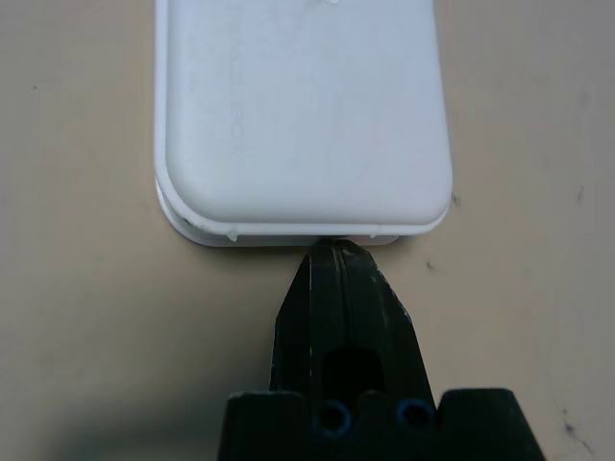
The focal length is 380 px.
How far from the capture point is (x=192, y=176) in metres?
0.108

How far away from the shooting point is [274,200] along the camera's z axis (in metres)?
0.113

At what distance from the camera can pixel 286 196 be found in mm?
114
